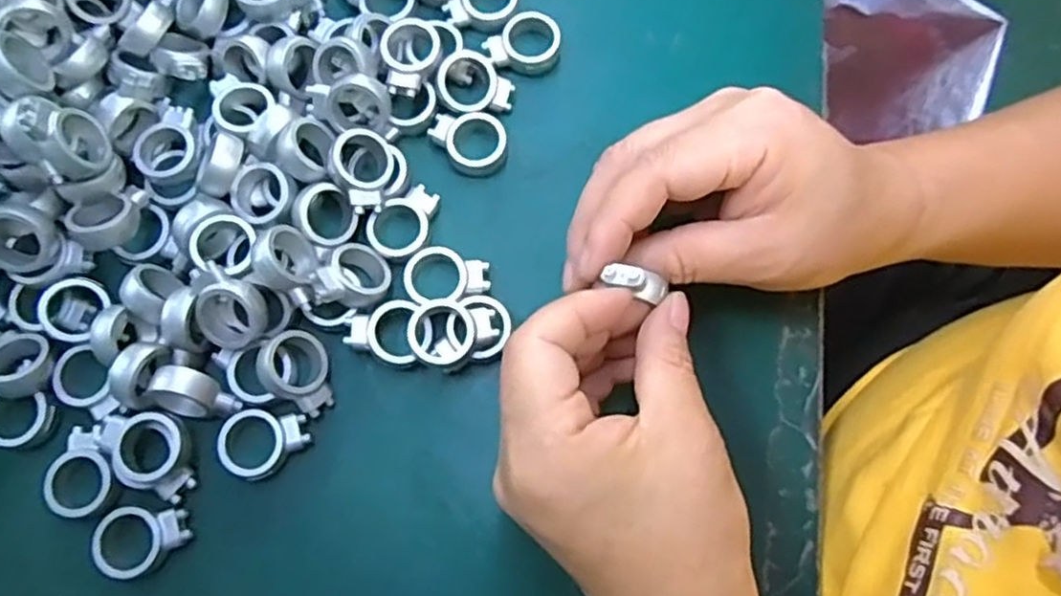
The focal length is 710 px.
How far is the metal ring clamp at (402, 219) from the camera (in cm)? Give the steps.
Edges: (405, 194), (404, 260)
Real size ~ 2.7 cm
Size in pixels = sqrt((405 - 404)**2 + (260 - 194)**2) = 66 px
Depth = focal length * real size / size in pixels = 710 * 2.7 / 66 = 29.0 cm
